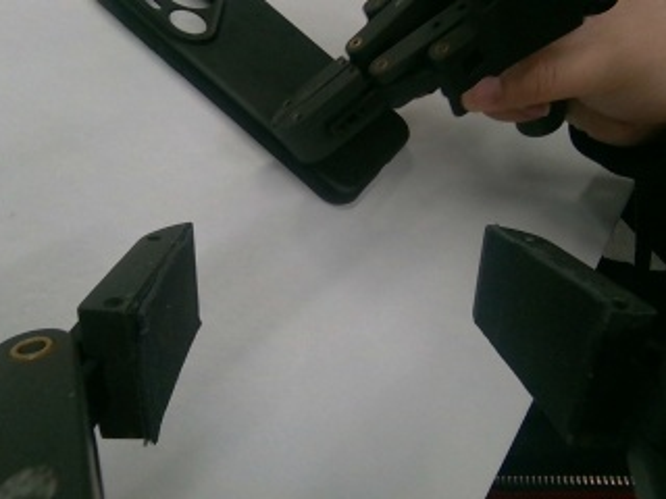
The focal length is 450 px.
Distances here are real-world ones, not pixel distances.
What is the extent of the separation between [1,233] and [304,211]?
4.54 inches

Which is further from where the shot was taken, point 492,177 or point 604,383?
point 492,177

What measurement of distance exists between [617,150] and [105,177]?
251 millimetres

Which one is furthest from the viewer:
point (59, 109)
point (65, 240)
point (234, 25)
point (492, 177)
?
point (492, 177)

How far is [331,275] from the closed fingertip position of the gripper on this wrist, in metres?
0.08

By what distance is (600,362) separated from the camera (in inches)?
2.94

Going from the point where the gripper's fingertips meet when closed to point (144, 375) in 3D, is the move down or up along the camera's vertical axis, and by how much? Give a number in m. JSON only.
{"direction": "down", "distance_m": 0.018}

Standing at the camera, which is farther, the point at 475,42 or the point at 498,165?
the point at 498,165

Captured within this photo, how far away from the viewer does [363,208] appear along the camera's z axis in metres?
0.22

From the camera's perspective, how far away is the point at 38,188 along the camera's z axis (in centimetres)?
15.1

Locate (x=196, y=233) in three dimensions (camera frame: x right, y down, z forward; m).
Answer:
(-0.053, -0.006, 0.171)

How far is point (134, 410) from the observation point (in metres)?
0.07

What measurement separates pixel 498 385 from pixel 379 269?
2.85 inches

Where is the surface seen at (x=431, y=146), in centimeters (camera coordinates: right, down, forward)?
(5.6, -5.9, 26.6)

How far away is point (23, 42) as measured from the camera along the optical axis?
0.575 feet

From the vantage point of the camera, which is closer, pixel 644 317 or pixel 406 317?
pixel 644 317

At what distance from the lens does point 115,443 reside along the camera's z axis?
12.6 centimetres

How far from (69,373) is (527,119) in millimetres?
228

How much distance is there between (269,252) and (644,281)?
0.28 m

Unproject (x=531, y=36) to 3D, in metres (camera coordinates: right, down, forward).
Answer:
(0.069, -0.075, 0.165)

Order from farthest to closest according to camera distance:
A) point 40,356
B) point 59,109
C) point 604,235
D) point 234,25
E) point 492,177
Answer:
point 604,235, point 492,177, point 234,25, point 59,109, point 40,356

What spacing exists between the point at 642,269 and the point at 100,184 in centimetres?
35.5

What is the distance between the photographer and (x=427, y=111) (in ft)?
0.92

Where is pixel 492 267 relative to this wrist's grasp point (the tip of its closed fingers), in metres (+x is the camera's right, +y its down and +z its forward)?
(0.036, 0.002, -0.008)

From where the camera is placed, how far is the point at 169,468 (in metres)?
0.13

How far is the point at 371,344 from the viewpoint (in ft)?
0.60

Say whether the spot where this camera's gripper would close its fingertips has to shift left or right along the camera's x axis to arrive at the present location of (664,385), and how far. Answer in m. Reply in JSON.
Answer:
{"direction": "right", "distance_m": 0.047}
